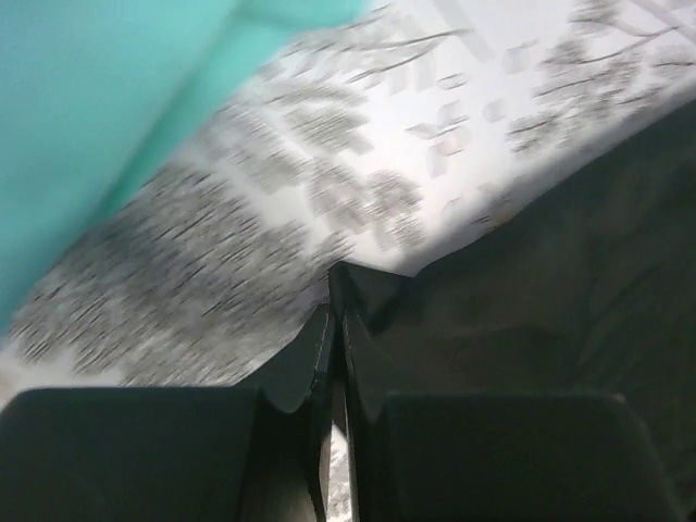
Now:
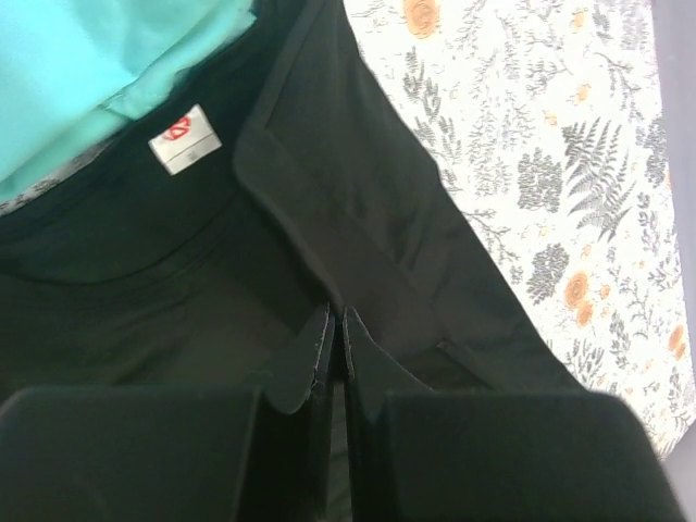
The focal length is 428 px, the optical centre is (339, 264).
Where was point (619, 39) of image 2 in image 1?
out of view
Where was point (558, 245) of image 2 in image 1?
out of view
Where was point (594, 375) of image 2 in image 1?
out of view
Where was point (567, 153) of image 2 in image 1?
out of view
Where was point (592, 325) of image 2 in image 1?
out of view
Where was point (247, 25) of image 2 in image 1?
out of view
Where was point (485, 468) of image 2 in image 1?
on the gripper
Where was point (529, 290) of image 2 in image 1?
out of view
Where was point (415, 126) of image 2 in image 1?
out of view
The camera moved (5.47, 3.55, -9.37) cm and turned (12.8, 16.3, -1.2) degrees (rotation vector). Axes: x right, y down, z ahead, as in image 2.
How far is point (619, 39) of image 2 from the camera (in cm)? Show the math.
Match in image 1: out of view, so can't triangulate
Estimated depth ≈ 36.9 cm
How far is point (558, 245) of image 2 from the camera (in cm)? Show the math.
Match in image 1: out of view, so can't triangulate
Estimated depth ≈ 40.3 cm
